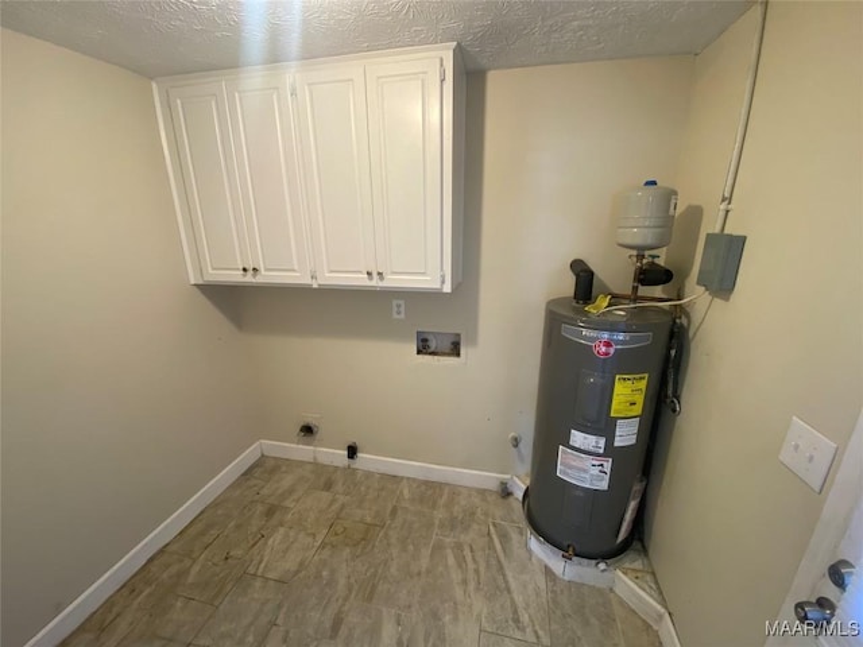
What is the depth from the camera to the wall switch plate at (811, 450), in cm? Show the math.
Edges: (793, 416), (817, 494)
Real span across the view: about 18.8 cm
Apparent span = sqrt((817 - 793)^2 + (494 - 416)^2) = 82 px
Focal length: about 340 px
Depth = focal length * real span / apparent span = 340 * 18.8 / 82 = 78.0 cm
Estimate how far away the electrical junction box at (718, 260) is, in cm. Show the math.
Edges: (727, 233), (713, 295)
Real span across the view: about 20.5 cm
Apparent span = sqrt((727 - 713)^2 + (295 - 233)^2) = 64 px
Depth = focal length * real span / apparent span = 340 * 20.5 / 64 = 108.9 cm
